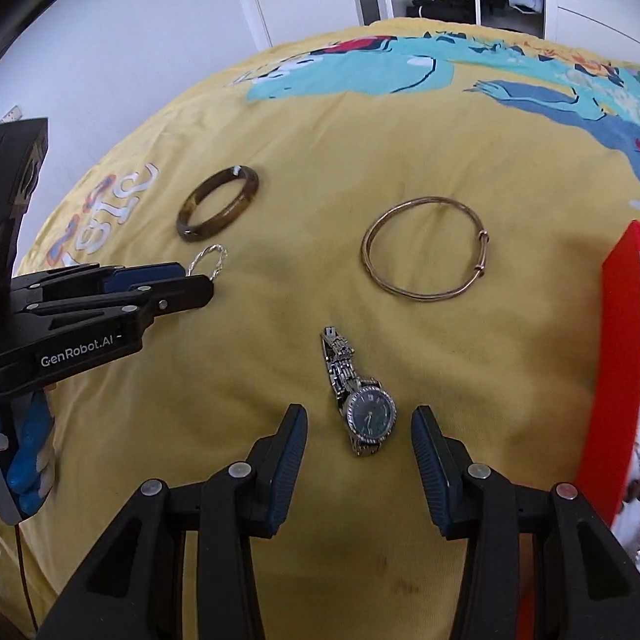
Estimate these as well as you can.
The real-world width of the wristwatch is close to nineteen millimetres.
